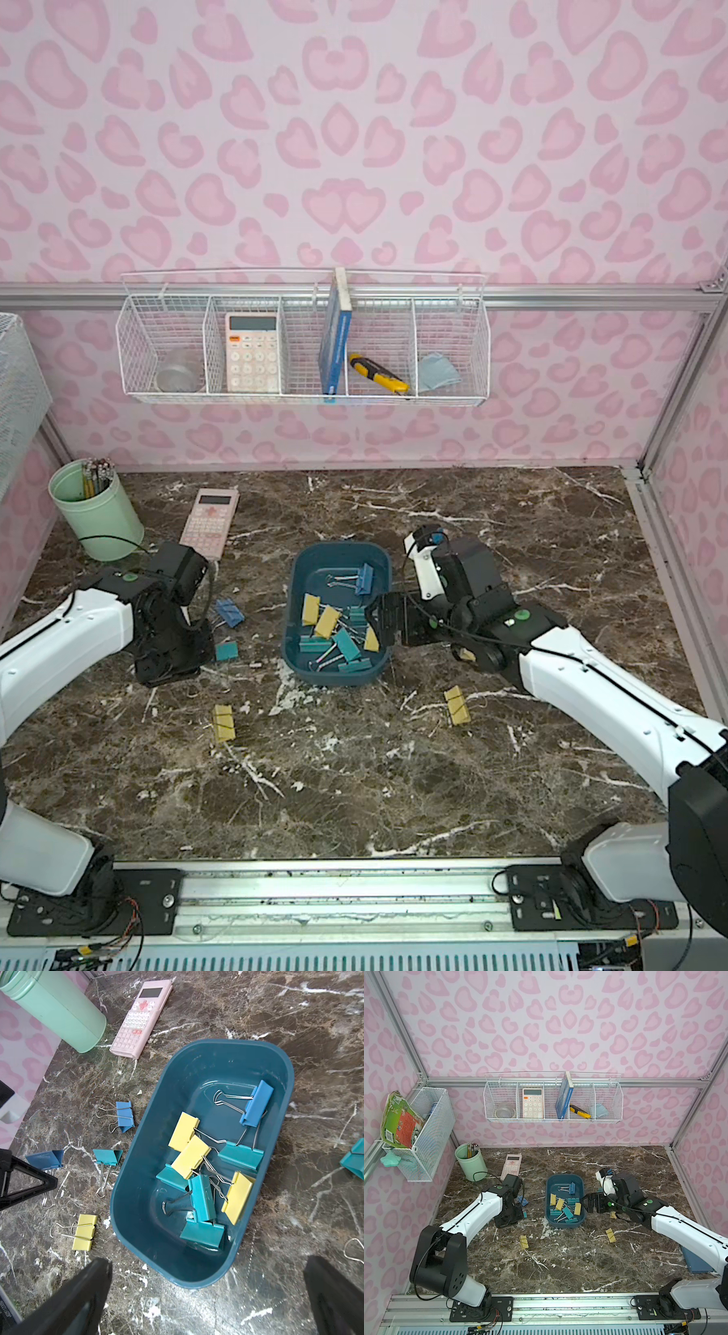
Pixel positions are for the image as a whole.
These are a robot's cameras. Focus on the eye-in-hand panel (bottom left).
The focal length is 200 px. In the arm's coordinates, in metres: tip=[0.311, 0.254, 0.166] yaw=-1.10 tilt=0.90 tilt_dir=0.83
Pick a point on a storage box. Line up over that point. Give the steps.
Storage box: at (142, 1223)
Where the gripper would land: (262, 1251)
Offset right in the picture ≈ -0.147 m
Offset up in the picture ≈ 0.029 m
Picture right, in the arm's axes = (cos(yaw), sin(yaw)) = (cos(-1.10), sin(-1.10)) = (0.454, -0.891)
Picture up, in the arm's axes = (-sin(yaw), cos(yaw)) = (0.891, 0.454)
Move = offset right × picture right + offset up × picture up = -0.147 × (0.454, -0.891) + 0.029 × (0.891, 0.454) = (-0.041, 0.144) m
Goal = tip + move = (0.311, 0.254) + (-0.041, 0.144) = (0.270, 0.398) m
Distance to move = √((-0.041)² + 0.144²) = 0.150 m
Lined up already (within 0.02 m)? 0.150 ≥ 0.02, so no
